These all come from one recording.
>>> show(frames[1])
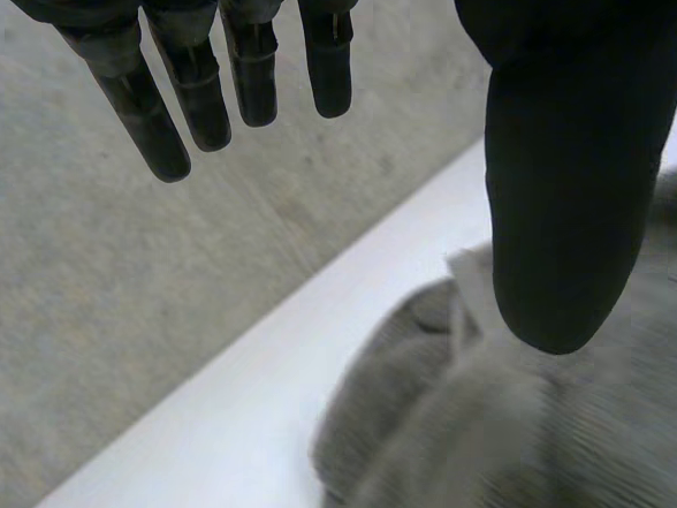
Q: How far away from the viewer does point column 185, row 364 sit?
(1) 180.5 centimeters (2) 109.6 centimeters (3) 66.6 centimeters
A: (3) 66.6 centimeters
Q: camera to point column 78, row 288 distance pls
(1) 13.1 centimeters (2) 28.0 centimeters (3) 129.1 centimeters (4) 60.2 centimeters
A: (4) 60.2 centimeters
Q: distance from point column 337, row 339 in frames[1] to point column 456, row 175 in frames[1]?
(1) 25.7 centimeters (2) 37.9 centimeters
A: (2) 37.9 centimeters
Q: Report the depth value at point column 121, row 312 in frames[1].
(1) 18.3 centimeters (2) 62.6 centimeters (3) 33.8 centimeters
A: (2) 62.6 centimeters
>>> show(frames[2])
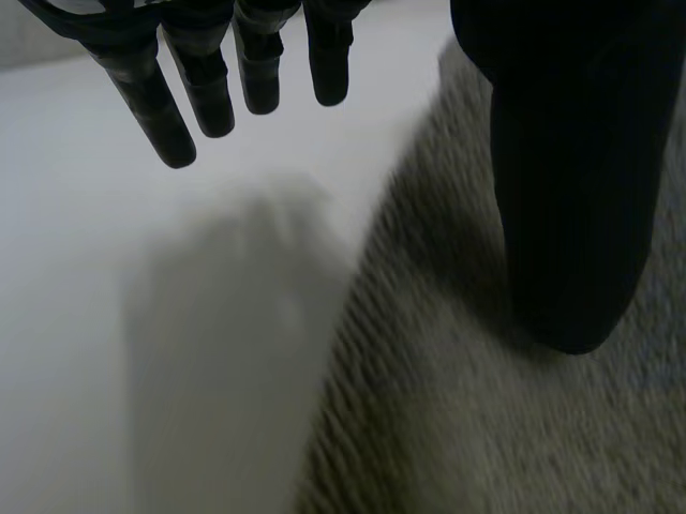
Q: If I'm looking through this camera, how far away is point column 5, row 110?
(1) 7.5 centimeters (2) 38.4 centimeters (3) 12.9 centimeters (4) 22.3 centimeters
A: (2) 38.4 centimeters
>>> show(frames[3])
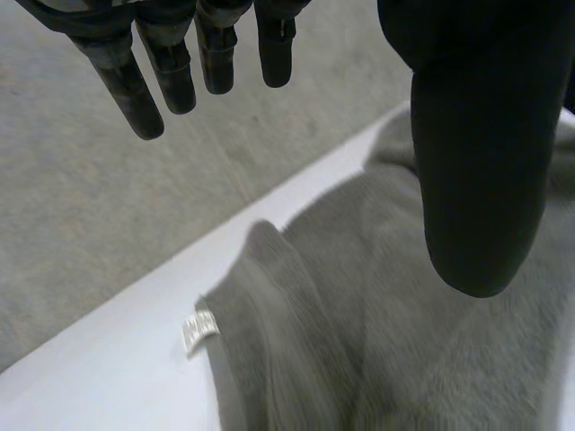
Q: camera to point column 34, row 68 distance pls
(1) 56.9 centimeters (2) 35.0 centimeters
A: (1) 56.9 centimeters
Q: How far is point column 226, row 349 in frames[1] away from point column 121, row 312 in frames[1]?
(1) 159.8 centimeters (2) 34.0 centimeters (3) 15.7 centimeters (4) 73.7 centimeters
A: (3) 15.7 centimeters
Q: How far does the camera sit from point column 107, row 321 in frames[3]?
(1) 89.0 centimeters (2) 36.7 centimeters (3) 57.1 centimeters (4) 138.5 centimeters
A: (3) 57.1 centimeters
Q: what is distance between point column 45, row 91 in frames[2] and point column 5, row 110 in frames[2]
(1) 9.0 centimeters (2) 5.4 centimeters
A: (2) 5.4 centimeters
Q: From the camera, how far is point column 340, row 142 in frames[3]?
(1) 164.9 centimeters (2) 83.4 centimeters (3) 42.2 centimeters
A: (2) 83.4 centimeters
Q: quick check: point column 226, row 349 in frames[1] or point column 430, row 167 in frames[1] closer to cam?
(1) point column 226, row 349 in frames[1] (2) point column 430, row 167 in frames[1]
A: (1) point column 226, row 349 in frames[1]
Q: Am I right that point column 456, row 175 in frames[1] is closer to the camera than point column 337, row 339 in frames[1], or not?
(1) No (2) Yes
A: (1) No
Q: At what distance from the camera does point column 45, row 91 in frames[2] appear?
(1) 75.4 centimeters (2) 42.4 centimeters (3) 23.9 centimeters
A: (2) 42.4 centimeters
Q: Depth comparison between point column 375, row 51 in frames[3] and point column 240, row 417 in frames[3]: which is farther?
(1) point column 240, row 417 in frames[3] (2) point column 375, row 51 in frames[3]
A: (2) point column 375, row 51 in frames[3]
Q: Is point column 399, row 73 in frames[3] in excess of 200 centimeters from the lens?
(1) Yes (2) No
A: (2) No
